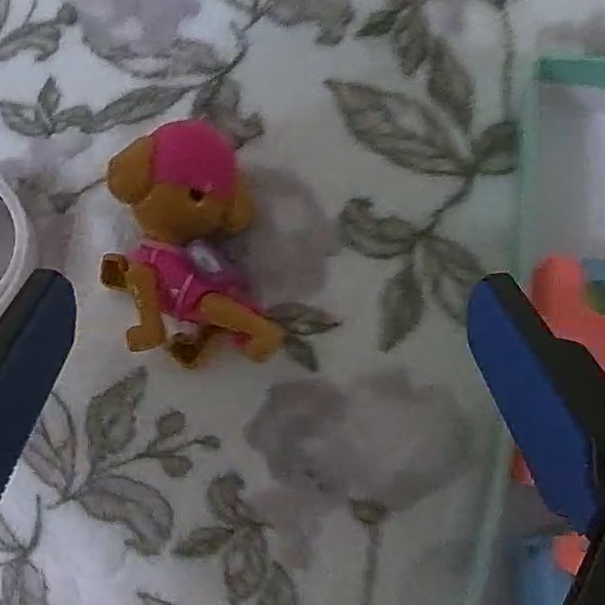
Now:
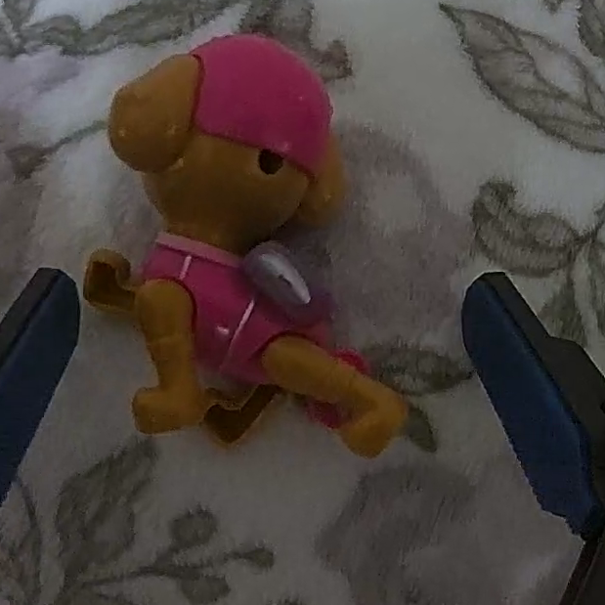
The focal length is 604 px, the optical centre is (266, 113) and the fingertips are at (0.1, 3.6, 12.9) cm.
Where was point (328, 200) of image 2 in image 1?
[240, 216]
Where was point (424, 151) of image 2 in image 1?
[310, 180]
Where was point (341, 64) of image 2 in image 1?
[257, 127]
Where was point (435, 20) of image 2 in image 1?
[321, 91]
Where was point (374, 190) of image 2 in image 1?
[276, 207]
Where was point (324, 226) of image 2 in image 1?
[243, 230]
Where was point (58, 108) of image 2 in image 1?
[80, 167]
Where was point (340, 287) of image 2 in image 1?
[255, 268]
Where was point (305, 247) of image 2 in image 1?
[234, 243]
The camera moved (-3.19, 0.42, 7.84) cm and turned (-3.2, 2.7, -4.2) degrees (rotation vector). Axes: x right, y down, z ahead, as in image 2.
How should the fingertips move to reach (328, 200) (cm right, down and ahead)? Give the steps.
Same point in image 1: (240, 216)
Lens distortion: small
Corrected for the turn = (240, 216) rotated by (3.2, -2.7, 4.2) degrees = (206, 179)
Parallax in x = 206 - 328 = -122 px
Pixels from centre = 206 - 266 = -60 px
Depth = (focal length × move right - pixels from centre × move ahead) / parallax = (604 × (-3.19) - (-60) × 7.84) / (-122) = (-1926.76 - (-470.4)) / (-122) = -1456.36 / (-122) = 11.9 cm
Right of the camera = (x - centre x) × depth / focal length = (328 - 266) × 11.9 / 604 = 1.2 cm
Down from the camera = (y - centre y) × depth / focal length = (200 - 113) × 11.9 / 604 = 1.7 cm
Offset = (right, down, depth) - fingertips = (1.2, 1.7, 11.9) - (0.1, 3.6, 12.9) = (1.1, -1.9, -1.0) cm
Between the fingers? no
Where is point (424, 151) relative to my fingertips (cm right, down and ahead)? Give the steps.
Same point in image 1: (310, 180)
Lens distortion: small
Corrected for the turn = (310, 180) rotated by (3.2, -2.7, 4.2) degrees = (278, 148)
Parallax in x = 278 - 424 = -146 px
Pixels from centre = 278 - 266 = 12 px
Depth = (focal length × move right - pixels from centre × move ahead) / parallax = (604 × (-3.19) - 12 × 7.84) / (-146) = (-1926.76 - 94.08) / (-146) = -2020.84 / (-146) = 13.8 cm
Right of the camera = (x - centre x) × depth / focal length = (424 - 266) × 13.8 / 604 = 3.6 cm
Down from the camera = (y - centre y) × depth / focal length = (151 - 113) × 13.8 / 604 = 0.9 cm
Offset = (right, down, depth) - fingertips = (3.6, 0.9, 13.8) - (0.1, 3.6, 12.9) = (3.5, -2.7, 0.9) cm
Between the fingers? no
